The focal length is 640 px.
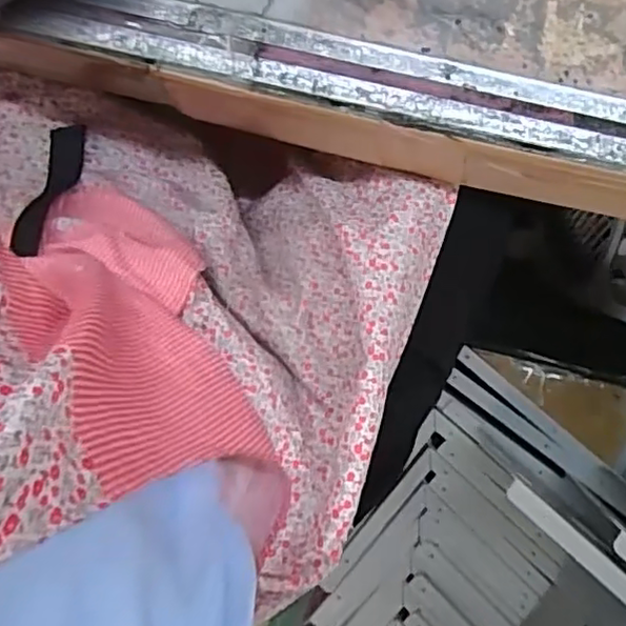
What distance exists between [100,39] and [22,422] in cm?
25.2

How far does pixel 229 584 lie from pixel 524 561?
39.6cm

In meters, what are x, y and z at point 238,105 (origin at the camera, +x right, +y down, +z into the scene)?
(-0.043, -0.128, 0.382)

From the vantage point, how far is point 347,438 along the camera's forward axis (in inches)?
15.36

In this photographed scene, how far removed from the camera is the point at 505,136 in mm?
341

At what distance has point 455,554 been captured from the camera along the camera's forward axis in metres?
0.656

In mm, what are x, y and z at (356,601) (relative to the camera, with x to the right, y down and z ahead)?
(52, 255, 673)

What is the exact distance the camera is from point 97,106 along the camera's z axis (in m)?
0.521

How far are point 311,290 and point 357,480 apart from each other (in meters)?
0.120

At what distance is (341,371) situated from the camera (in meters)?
0.432

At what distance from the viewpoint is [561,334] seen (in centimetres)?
91.4

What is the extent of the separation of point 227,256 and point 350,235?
0.094m

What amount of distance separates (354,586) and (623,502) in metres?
0.265

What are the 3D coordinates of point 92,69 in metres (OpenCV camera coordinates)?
(-0.136, -0.157, 0.409)

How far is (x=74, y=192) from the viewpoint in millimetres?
482

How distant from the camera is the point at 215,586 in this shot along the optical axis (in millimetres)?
328

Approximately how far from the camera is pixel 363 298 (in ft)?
1.308
